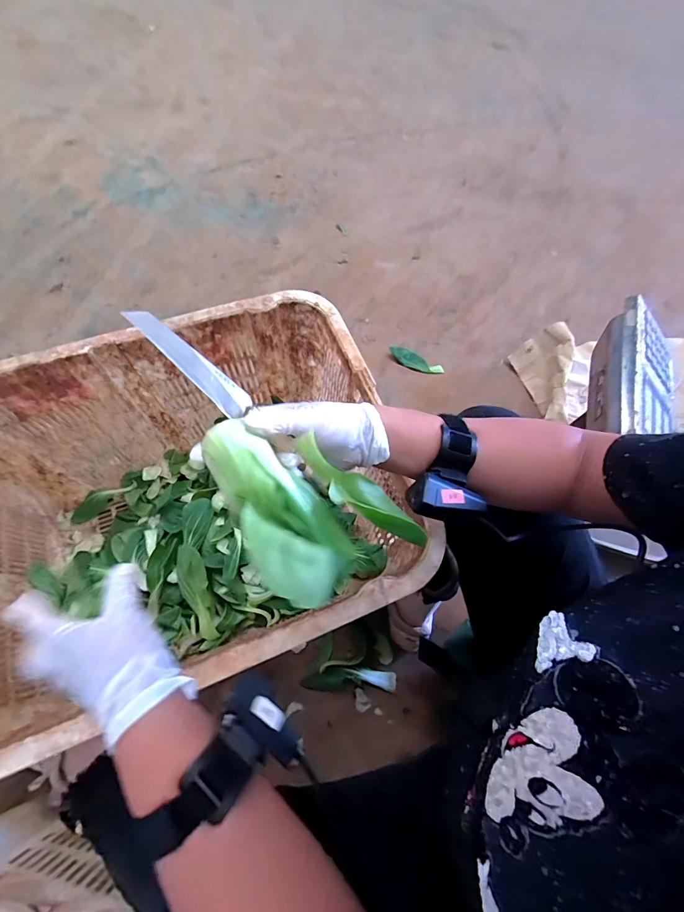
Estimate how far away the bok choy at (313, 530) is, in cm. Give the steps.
Edge pixels: (221, 421), (331, 599)
Real size ≈ 16.2 cm
Size in pixels = √((331 − 221)² + (599 − 421)²) = 209 px
Focal length ≈ 370 px
Depth = focal length × real size / size in pixels = 370 × 16.2 / 209 = 28.7 cm
